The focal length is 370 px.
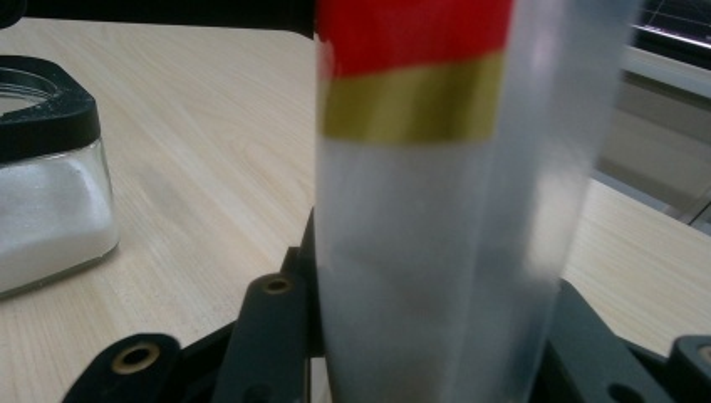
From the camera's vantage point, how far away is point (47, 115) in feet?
0.45

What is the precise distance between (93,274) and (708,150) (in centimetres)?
148.1

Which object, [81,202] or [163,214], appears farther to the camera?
[163,214]

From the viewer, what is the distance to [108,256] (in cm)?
19.8

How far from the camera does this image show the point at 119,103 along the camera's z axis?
1.100ft

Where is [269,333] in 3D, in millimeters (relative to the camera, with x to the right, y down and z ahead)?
(-15, 23, 63)

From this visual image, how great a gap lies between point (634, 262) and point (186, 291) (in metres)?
0.35

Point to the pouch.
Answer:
[436,209]

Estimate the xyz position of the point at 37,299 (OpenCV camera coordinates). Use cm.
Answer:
(-14.9, 4.6, 17.0)

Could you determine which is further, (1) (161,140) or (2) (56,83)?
(1) (161,140)

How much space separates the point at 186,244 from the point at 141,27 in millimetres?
440

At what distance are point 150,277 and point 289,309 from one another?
0.16 meters

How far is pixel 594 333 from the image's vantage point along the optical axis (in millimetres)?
62

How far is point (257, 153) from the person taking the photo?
317mm

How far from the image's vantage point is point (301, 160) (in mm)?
324

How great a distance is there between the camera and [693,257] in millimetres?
339

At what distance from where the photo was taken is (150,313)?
17.7cm
